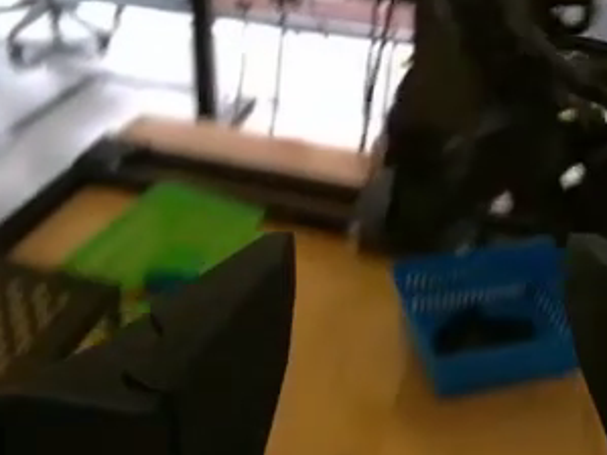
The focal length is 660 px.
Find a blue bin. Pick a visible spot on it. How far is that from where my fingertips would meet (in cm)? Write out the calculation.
Where the fingertips would meet: pixel (428, 263), depth ≈ 11.0 cm
Blue bin: pixel (504, 277), depth ≈ 58.8 cm
Forward = object depth - fingertip depth = 58.8 - 11.0 = 47.8 cm
Right of the fingertips ≈ 11.2 cm
Down from the fingertips ≈ 9.6 cm
Straight-line distance = √(forward² + right² + down²) = √(47.8² + 11.2² + 9.6²) = 50.0 cm
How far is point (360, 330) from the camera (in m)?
0.56
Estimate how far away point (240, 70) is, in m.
2.92
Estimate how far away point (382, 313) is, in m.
0.58
